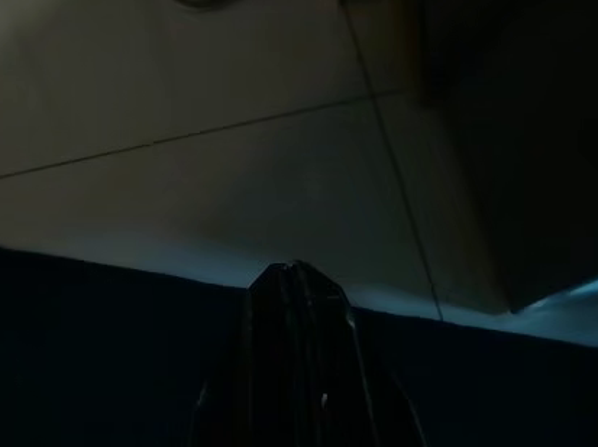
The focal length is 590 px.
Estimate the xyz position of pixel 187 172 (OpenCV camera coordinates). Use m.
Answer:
(-0.152, -0.069, 0.786)

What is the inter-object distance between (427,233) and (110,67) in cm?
50.1

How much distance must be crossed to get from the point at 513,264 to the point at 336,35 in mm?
404

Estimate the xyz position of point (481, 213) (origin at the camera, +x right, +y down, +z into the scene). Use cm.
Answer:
(21.4, -1.2, 70.8)

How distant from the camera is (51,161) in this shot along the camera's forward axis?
787 mm

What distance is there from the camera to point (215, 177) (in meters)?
0.79

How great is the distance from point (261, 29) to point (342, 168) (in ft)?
0.80

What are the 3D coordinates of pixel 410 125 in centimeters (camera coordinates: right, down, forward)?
(14.7, -13.1, 79.0)

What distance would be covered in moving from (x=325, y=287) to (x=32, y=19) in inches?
35.98

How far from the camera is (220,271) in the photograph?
737 millimetres

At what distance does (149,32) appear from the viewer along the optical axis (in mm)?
840

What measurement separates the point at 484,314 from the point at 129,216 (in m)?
0.46

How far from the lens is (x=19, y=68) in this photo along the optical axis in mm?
825

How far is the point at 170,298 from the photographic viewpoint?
720 mm

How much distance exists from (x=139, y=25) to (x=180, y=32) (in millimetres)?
63

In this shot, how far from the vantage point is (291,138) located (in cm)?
79.7

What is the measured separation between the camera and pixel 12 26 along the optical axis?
0.84 meters

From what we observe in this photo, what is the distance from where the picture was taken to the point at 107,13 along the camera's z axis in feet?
2.78
